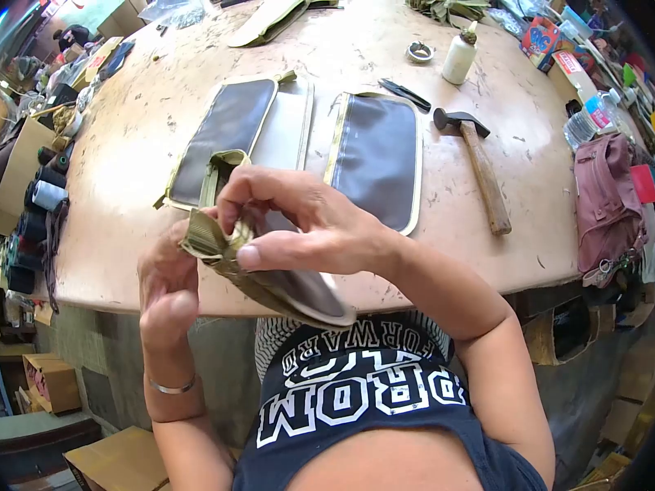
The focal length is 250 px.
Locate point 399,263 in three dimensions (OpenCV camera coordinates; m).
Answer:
(0.051, 0.013, 0.171)

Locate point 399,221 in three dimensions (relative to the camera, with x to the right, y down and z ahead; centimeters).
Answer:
(8.9, -3.0, 30.4)

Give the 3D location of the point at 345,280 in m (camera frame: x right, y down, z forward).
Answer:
(0.022, 0.042, 0.303)

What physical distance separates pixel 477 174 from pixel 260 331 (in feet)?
1.511

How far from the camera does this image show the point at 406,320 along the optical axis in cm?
36.3

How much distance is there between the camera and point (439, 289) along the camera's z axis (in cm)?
19.2

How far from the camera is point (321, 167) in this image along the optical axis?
0.332 m

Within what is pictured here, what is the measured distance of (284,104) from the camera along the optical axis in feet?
1.073

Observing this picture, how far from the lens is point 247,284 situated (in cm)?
13.4

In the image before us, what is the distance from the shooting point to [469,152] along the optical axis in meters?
0.312

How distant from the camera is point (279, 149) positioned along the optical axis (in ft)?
1.060

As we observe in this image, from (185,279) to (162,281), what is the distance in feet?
0.121

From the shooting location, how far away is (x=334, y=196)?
0.142m

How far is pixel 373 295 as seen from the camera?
296 millimetres

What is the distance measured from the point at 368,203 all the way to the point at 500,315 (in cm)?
20.2
